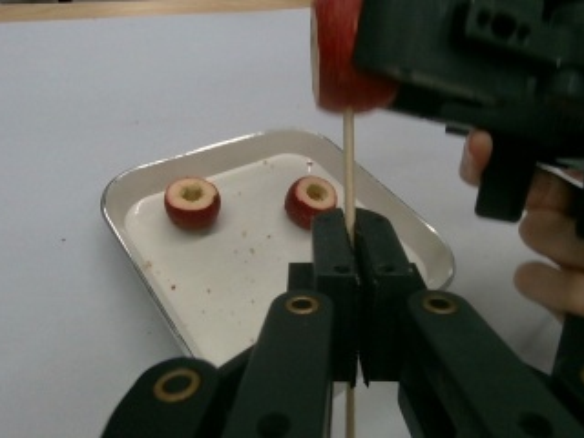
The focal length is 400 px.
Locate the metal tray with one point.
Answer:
(395, 214)

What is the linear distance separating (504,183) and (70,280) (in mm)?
192

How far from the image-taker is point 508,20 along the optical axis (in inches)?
3.27

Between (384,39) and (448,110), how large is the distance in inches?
2.29

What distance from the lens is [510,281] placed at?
0.770 feet

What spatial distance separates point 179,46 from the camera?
0.375 meters

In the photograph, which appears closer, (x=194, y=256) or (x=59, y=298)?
(x=59, y=298)

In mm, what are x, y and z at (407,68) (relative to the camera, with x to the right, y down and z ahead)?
(25, -32, 83)

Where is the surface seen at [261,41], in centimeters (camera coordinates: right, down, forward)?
(-3.1, -18.6, 41.5)

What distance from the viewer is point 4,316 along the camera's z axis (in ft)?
0.564

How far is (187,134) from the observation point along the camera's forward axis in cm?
28.2

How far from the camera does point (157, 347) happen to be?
173mm

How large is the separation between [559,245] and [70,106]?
0.301 m

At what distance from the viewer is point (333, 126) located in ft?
1.057

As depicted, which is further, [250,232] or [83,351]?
[250,232]

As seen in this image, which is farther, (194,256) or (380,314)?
(194,256)

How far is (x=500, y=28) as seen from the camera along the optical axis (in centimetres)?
8.5

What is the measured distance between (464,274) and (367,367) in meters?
0.180
